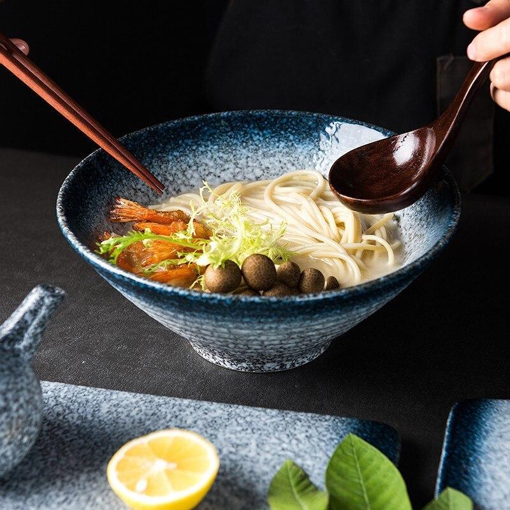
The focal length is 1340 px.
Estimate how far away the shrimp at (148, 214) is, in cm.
71.2
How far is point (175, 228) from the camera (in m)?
0.698
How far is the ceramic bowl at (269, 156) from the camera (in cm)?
67.8
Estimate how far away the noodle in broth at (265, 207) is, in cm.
73.7
